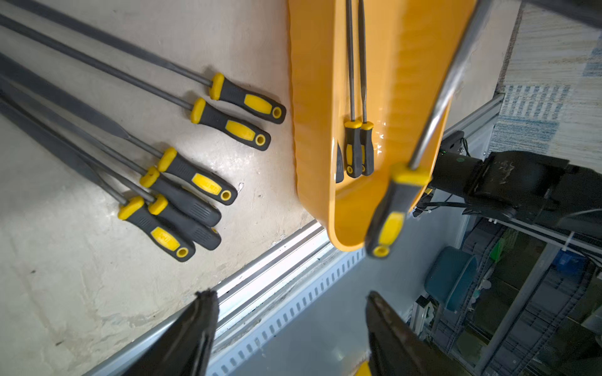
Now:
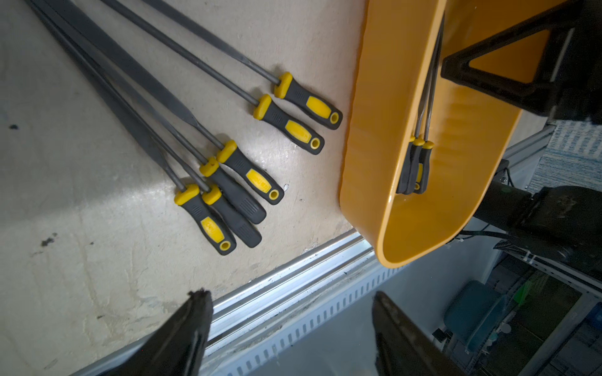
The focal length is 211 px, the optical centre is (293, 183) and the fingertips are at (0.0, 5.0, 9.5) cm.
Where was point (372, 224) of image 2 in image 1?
[325, 211]
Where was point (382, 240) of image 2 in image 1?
[333, 228]
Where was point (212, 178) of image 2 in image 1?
[154, 188]
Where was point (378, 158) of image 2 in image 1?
[320, 147]
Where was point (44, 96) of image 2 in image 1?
out of view
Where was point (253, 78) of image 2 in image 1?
[184, 82]
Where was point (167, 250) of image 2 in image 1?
[122, 266]
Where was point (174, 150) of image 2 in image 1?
[107, 165]
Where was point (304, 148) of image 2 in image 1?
[250, 145]
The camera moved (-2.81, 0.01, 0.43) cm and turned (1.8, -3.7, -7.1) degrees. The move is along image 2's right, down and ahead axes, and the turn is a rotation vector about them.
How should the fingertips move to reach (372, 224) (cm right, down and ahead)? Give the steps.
Match in image 1: (325, 211)
Lens distortion: small
Corrected for the turn = (325, 211) rotated by (-1.8, 3.7, 7.1) degrees = (335, 223)
Disparity in x = 335 - 372 = -37 px
Pixels from centre = 335 - 293 = 42 px
Depth = (focal length * move right - pixels from centre * move ahead) / disparity = (211 * (-2.81) - 42 * 0.43) / (-37) = (-592.91 - 18.06) / (-37) = -610.97 / (-37) = 16.5 cm
Right of the camera ~ 6.3 cm
Down from the camera ~ 3.0 cm
Offset = (right, down, depth) - fingertips = (6.3, 3.0, 16.5) - (0.0, 5.0, 9.5) = (6.3, -2.0, 7.0) cm
Would closing now pinch that exact spot? no
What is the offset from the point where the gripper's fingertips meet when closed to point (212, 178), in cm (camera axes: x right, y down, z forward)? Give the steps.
Match in image 1: (154, 188)
Lens distortion: small
Corrected for the turn = (154, 188) rotated by (-1.8, 3.7, 7.1) degrees = (173, 179)
Disparity in x = 173 - 212 = -39 px
Pixels from centre = 173 - 293 = -120 px
Depth = (focal length * move right - pixels from centre * move ahead) / disparity = (211 * (-2.81) - (-120) * 0.43) / (-39) = (-592.91 - (-51.6)) / (-39) = -541.31 / (-39) = 13.9 cm
Right of the camera = (x - centre x) * depth / focal length = (212 - 293) * 13.9 / 211 = -5.3 cm
Down from the camera = (y - centre y) * depth / focal length = (178 - 183) * 13.9 / 211 = -0.3 cm
Offset = (right, down, depth) - fingertips = (-5.3, -0.3, 13.9) - (0.0, 5.0, 9.5) = (-5.3, -5.3, 4.4) cm
Would closing now pinch that exact spot? no
